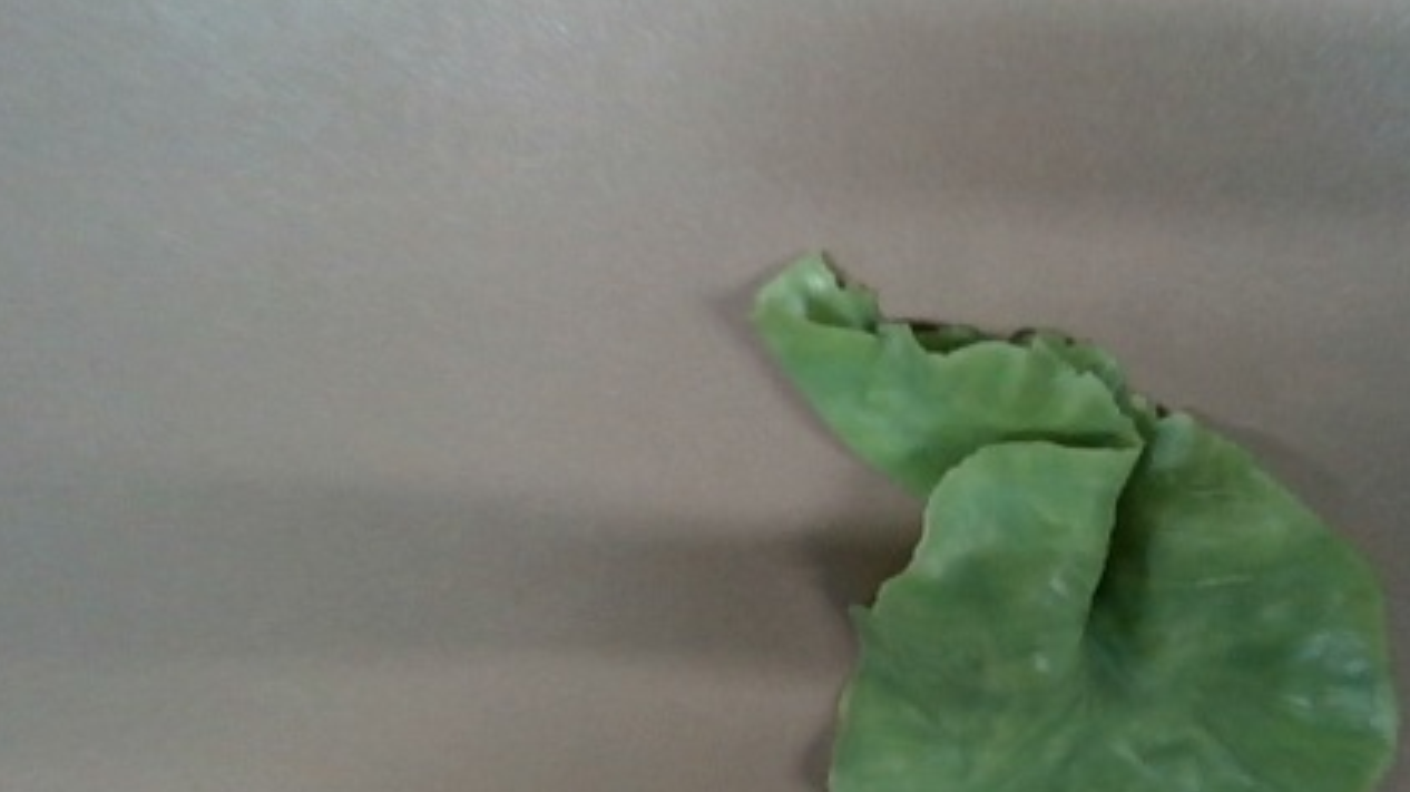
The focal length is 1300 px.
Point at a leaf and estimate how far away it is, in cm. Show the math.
Position in the image: (1124, 656)
Opposite edges: (855, 614), (1337, 540)
Span in the image = sqrt((1337 - 855)^2 + (614 - 540)^2) = 488 px
True span ≈ 8.6 cm
Distance = focal length * true span / span in the image = 1300 * 8.6 / 488 = 22.9 cm
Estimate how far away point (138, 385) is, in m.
0.23
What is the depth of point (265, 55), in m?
0.21
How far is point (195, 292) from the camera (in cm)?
22.4
